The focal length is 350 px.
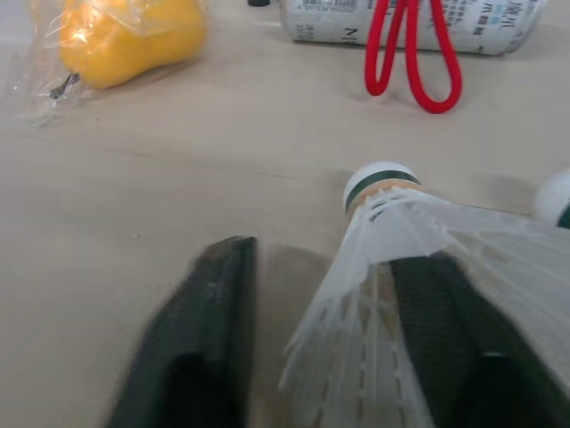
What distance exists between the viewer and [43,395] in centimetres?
8.3

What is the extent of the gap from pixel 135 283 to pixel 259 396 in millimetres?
52

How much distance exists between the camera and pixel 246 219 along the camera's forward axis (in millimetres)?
124

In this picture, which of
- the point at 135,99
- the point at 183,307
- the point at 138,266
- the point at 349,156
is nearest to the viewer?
the point at 183,307

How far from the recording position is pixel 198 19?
0.188 m

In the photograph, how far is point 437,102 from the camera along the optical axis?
0.172m

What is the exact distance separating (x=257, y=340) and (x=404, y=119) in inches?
5.15

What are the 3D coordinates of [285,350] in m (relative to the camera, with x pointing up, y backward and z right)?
(-0.034, -0.087, 0.000)

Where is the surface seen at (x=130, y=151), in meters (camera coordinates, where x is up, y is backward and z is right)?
(0.029, -0.158, -0.071)

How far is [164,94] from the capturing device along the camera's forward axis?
0.197 metres

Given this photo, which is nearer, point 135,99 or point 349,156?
point 349,156

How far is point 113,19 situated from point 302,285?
167mm

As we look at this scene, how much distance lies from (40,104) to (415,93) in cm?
20.2

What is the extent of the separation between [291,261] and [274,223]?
0.70 inches

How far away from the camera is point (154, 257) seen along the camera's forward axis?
0.112 meters

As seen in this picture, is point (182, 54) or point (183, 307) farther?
point (182, 54)

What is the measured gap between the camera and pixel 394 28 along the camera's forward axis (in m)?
0.167

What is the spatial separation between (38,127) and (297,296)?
6.51 inches

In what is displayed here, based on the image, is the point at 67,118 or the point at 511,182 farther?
the point at 67,118

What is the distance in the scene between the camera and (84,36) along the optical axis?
0.170 m

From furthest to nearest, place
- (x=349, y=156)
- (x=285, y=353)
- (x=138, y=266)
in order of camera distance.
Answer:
(x=349, y=156) → (x=138, y=266) → (x=285, y=353)

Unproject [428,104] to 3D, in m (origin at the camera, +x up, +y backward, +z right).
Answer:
(0.054, -0.170, 0.070)

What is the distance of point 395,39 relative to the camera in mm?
169
